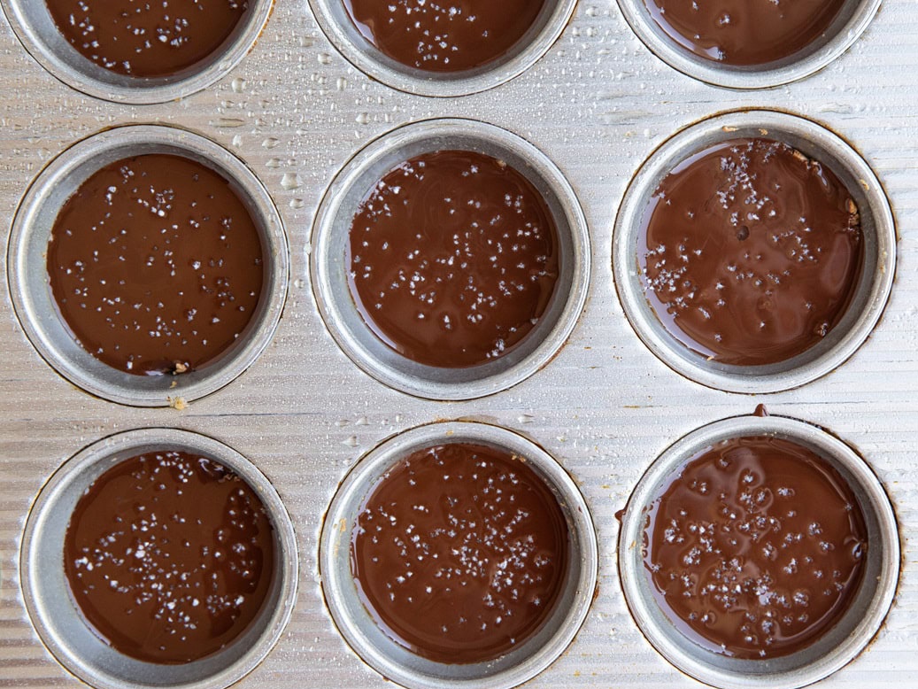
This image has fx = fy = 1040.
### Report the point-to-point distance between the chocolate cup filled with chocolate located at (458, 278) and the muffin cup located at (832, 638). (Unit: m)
Close to 0.133 meters.

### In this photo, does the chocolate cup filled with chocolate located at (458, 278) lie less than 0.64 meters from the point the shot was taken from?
Yes.

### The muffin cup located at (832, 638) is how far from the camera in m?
The depth is 0.268 meters.

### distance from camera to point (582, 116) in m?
It's about 0.260 meters away.

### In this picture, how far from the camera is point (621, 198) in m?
Maybe 0.261 meters.

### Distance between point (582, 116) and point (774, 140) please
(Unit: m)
About 0.049 meters.

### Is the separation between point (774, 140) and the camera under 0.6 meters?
Yes.

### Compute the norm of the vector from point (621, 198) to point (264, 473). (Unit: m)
I'd say 0.114 meters.

